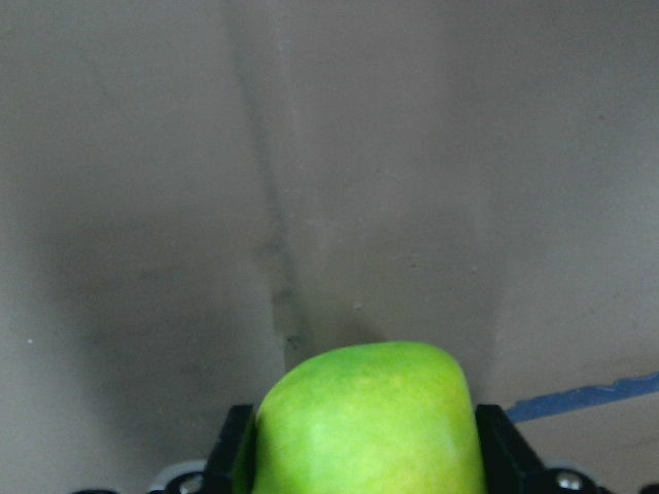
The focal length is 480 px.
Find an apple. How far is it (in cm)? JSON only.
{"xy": [365, 419], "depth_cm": 13.0}
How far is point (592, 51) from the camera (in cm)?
16.4
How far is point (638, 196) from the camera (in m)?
0.18
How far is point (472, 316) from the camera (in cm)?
18.6
